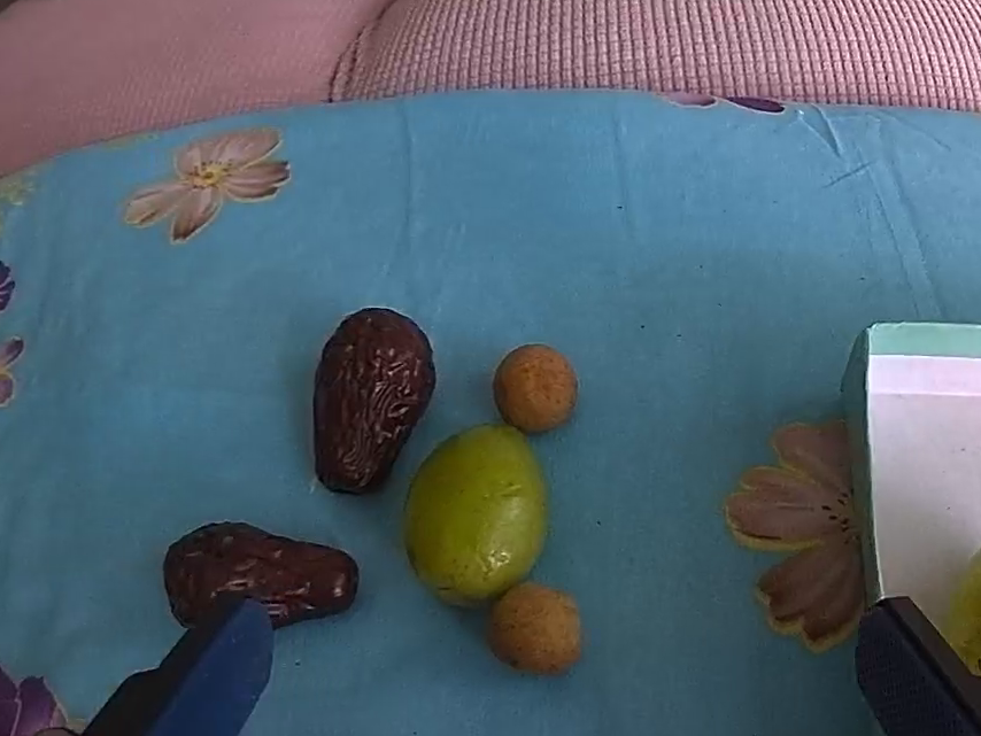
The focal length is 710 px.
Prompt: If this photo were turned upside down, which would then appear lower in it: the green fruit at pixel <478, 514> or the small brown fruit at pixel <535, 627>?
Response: the green fruit

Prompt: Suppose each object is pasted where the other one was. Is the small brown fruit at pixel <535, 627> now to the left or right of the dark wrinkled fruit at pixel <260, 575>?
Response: left

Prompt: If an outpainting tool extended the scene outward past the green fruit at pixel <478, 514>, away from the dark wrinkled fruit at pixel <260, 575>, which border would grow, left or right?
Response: right

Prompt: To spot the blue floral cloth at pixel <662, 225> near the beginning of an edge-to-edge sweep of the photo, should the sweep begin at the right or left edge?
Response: right

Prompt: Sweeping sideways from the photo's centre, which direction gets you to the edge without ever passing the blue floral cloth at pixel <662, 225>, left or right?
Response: left

